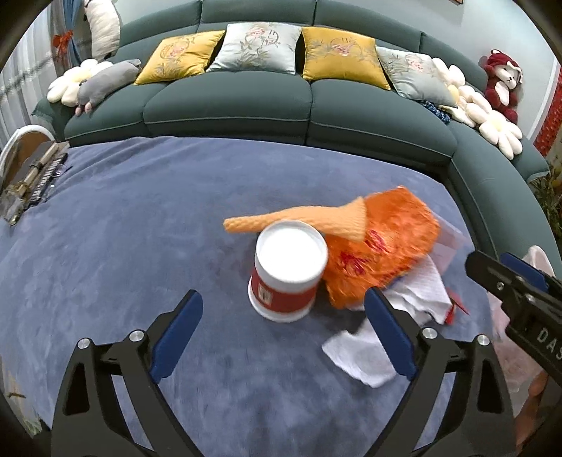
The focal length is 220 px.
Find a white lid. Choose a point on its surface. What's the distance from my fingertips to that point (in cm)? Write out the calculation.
Where the fingertips would meet: pixel (281, 284), depth: about 13.1 cm
White lid: pixel (287, 274), depth: about 14.1 cm
Ahead = object depth - fingertip depth = 14.1 - 13.1 = 1.0 cm
Right of the fingertips: about 0.4 cm
Down from the fingertips: about -0.4 cm
Distance = sqrt(ahead^2 + right^2 + down^2) = sqrt(1.0^2 + 0.4^2 + (-0.4)^2) = 1.1 cm
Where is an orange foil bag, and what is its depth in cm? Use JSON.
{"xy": [383, 246], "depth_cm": 19.1}
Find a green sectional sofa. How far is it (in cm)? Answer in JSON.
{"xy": [228, 105], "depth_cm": 69.6}
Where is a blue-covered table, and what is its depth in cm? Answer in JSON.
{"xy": [141, 218], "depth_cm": 25.8}
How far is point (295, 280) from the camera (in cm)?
14.0
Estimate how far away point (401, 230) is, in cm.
19.0
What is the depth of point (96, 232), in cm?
23.4
